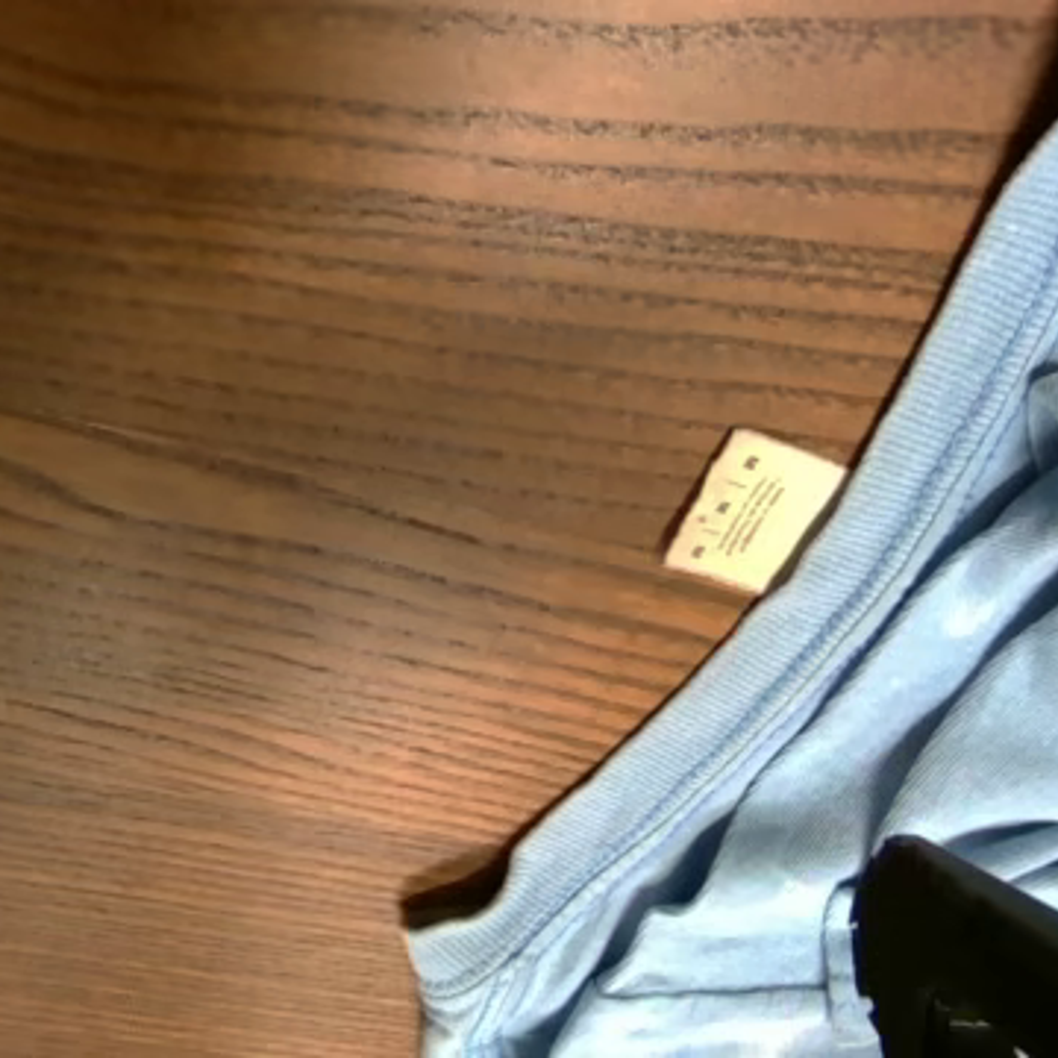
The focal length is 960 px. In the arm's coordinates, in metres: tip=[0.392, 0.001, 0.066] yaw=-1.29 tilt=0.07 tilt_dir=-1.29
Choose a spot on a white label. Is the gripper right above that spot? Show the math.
White label: pixel (771, 483)
Going straight down, the gripper lands at: (378, 539)
Offset right in the image ~ 0.066 m
Offset up in the image ~ 0.009 m
Image right, in the arm's axes = (cos(yaw), sin(yaw)) = (cos(-1.29), sin(-1.29)) = (0.277, -0.961)
Image up, in the arm's axes = (-sin(yaw), cos(yaw)) = (0.961, 0.277)
Move = offset right * image right + offset up * image up = 0.066 * (0.277, -0.961) + 0.009 * (0.961, 0.277) = (0.027, -0.061) m
Goal = tip + move = (0.392, 0.001) + (0.027, -0.061) = (0.419, -0.060) m
Length of the move = sqrt(0.027**2 + (-0.061)**2) = 0.067 m
Lined up (within 0.02 m)? 0.067 >= 0.02, so no
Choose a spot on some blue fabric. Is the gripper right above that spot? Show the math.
Blue fabric: pixel (1033, 680)
Going straight down, the gripper lands at: (378, 539)
Offset right in the image ~ 0.117 m
Offset up in the image ~ -0.024 m
Image right, in the arm's axes = (cos(yaw), sin(yaw)) = (cos(-1.29), sin(-1.29)) = (0.277, -0.961)
Image up, in the arm's axes = (-sin(yaw), cos(yaw)) = (0.961, 0.277)
Move = offset right * image right + offset up * image up = 0.117 * (0.277, -0.961) + (-0.024) * (0.961, 0.277) = (0.009, -0.119) m
Goal = tip + move = (0.392, 0.001) + (0.009, -0.119) = (0.401, -0.118) m
Length of the move = sqrt(0.009**2 + (-0.119)**2) = 0.119 m
Lined up (within 0.02 m)? 0.119 >= 0.02, so no
